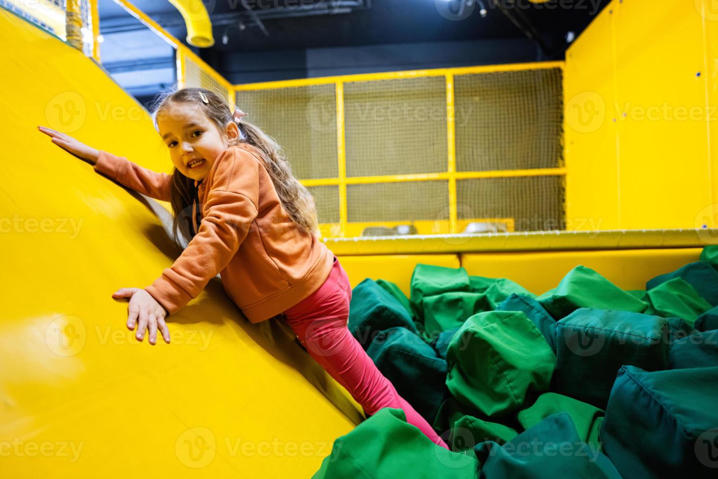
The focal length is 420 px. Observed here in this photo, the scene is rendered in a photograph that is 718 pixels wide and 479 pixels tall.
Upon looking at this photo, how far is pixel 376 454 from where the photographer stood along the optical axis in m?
0.59

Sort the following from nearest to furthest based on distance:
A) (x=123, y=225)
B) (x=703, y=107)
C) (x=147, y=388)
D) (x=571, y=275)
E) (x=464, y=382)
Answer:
(x=147, y=388)
(x=123, y=225)
(x=464, y=382)
(x=571, y=275)
(x=703, y=107)

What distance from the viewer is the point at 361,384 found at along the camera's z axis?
1035 mm

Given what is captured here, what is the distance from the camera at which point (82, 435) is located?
1.59 ft

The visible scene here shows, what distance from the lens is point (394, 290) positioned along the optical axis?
1646 mm

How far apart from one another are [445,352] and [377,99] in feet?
12.9

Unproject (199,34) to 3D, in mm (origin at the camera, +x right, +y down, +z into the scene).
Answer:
(-875, -1121, 2285)

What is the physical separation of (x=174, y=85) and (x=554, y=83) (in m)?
4.33

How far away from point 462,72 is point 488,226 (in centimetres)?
167

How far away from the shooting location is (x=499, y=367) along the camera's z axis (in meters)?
1.02

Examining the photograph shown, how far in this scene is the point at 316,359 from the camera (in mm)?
1093

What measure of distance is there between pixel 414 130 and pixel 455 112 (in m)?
0.48

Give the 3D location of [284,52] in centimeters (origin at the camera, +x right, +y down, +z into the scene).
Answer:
(-94, -235, 525)

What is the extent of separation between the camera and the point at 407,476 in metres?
0.59

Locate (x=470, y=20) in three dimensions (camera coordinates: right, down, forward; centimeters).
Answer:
(127, -248, 475)

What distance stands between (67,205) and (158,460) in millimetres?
520

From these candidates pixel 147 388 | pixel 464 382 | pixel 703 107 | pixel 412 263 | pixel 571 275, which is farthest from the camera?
pixel 703 107

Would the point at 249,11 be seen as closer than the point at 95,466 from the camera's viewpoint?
No

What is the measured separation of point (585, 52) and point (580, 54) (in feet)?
0.37

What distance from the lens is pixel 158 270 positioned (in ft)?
2.87

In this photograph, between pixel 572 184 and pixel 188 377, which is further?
pixel 572 184

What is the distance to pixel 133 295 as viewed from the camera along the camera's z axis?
27.8 inches

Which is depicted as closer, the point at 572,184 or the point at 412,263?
the point at 412,263
